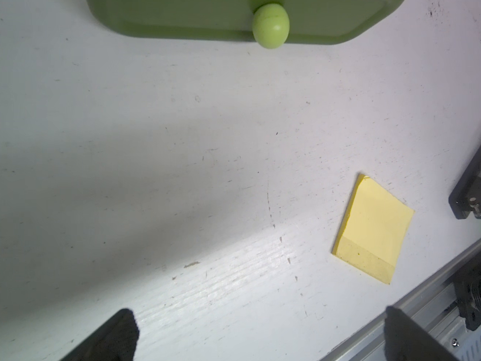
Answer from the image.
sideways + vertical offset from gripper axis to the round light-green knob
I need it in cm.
right 0.3; up 10.3
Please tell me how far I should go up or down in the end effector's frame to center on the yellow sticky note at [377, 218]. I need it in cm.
down 5.0
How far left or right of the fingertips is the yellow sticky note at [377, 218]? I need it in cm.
right 11.0
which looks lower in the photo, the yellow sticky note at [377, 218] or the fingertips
the fingertips
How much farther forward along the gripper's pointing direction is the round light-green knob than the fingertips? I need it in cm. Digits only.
11.2
